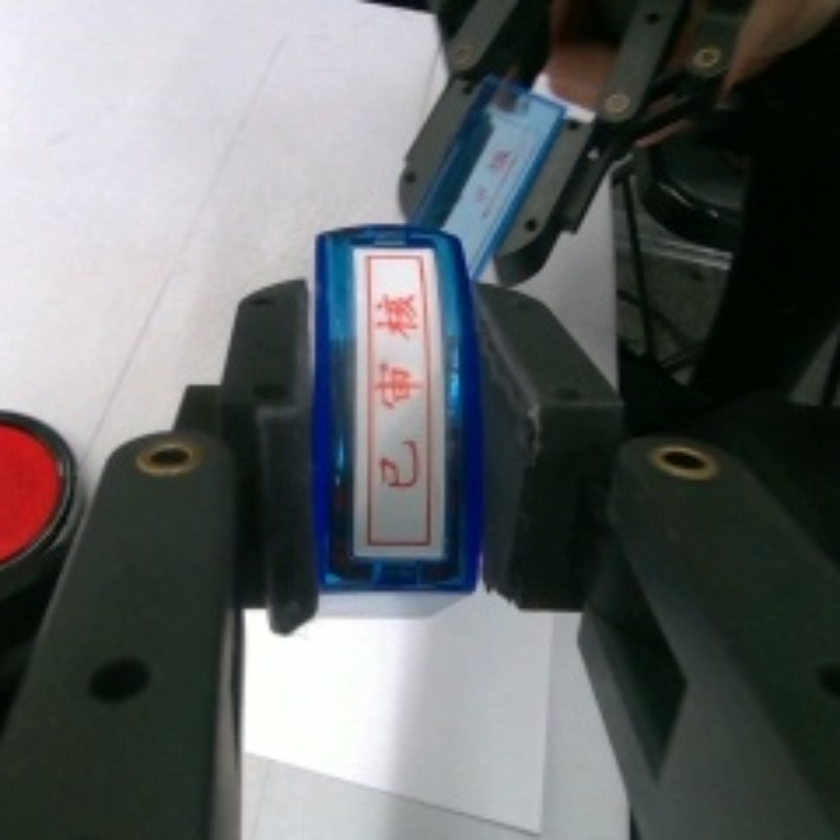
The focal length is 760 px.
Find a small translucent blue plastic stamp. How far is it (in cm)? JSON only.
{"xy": [495, 159], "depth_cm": 18.7}
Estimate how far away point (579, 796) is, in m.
0.228
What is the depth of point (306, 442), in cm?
8.8
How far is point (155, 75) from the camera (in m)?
0.420
